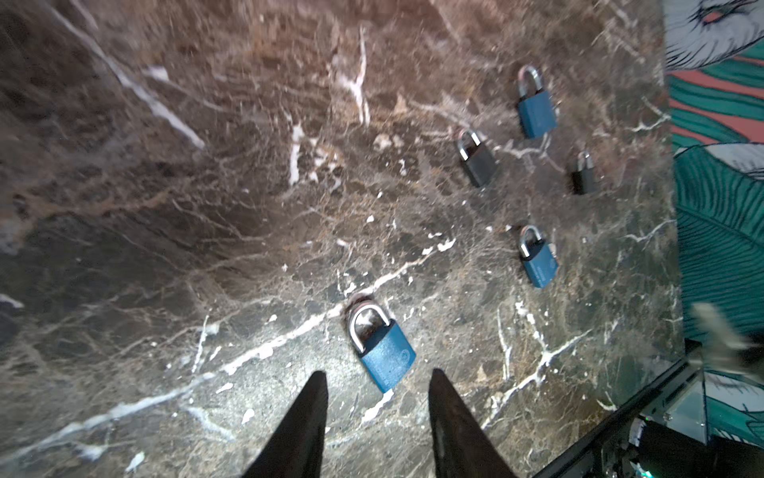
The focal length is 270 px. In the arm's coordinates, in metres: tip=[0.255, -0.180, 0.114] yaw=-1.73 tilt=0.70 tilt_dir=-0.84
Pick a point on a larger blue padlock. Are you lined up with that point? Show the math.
Larger blue padlock: pixel (386, 352)
Spot straight below the gripper: (301, 318)
Error right in the picture: about 0.058 m
Error up in the picture: about -0.027 m
Picture right, in the arm's axes = (cos(yaw), sin(yaw)) = (cos(-1.73), sin(-1.73)) = (-0.159, -0.987)
Picture up, in the arm's axes = (-sin(yaw), cos(yaw)) = (0.987, -0.159)
Move = error right * picture right + error up * picture up = 0.058 * (-0.159, -0.987) + (-0.027) * (0.987, -0.159) = (-0.036, -0.053) m
Target = tip + move = (0.255, -0.180) + (-0.036, -0.053) = (0.219, -0.233) m
Distance to move = sqrt((-0.036)^2 + (-0.053)^2) = 0.064 m
Lined up (within 0.02 m)? 0.064 >= 0.02, so no
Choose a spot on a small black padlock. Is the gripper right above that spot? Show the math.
Small black padlock: pixel (478, 161)
Spot straight below the gripper: (301, 318)
Error right in the picture: about 0.158 m
Error up in the picture: about 0.119 m
Picture right, in the arm's axes = (cos(yaw), sin(yaw)) = (cos(-1.73), sin(-1.73)) = (-0.159, -0.987)
Picture up, in the arm's axes = (-sin(yaw), cos(yaw)) = (0.987, -0.159)
Move = error right * picture right + error up * picture up = 0.158 * (-0.159, -0.987) + 0.119 * (0.987, -0.159) = (0.092, -0.175) m
Target = tip + move = (0.255, -0.180) + (0.092, -0.175) = (0.347, -0.355) m
Distance to move = sqrt(0.092^2 + (-0.175)^2) = 0.198 m
Lined up (within 0.02 m)? 0.198 >= 0.02, so no
